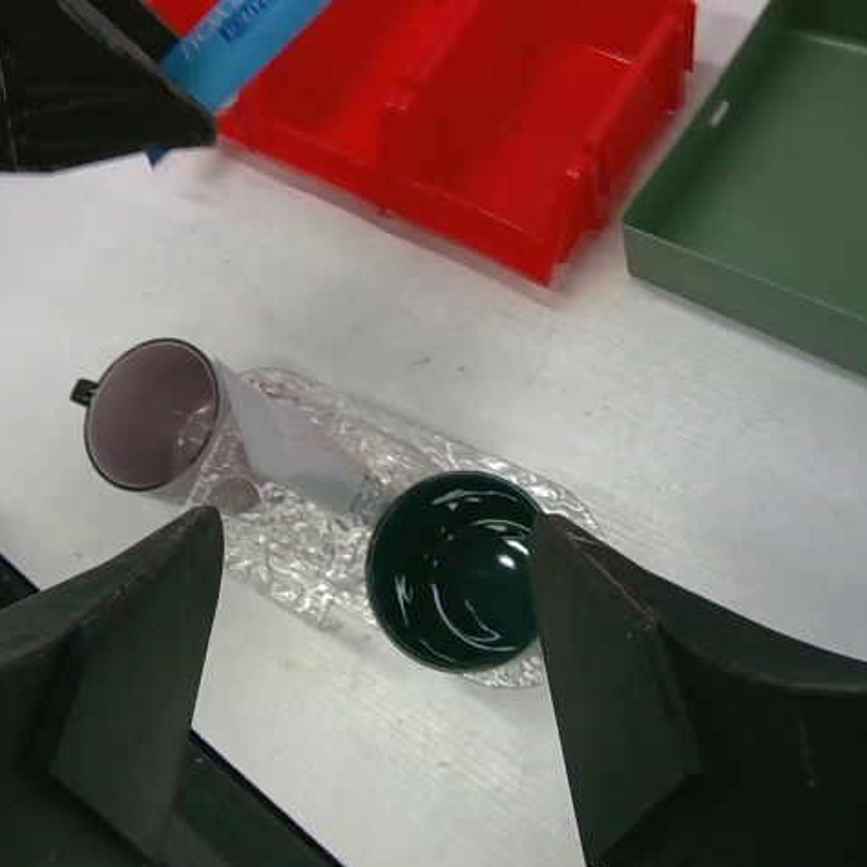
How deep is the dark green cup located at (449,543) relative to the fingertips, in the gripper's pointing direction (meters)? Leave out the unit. 0.127
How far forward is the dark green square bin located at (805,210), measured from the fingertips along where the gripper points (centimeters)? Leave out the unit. 26.5
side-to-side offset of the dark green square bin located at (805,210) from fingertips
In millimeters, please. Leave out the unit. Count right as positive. 233
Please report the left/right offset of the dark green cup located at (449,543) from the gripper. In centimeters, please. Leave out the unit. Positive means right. 3.7
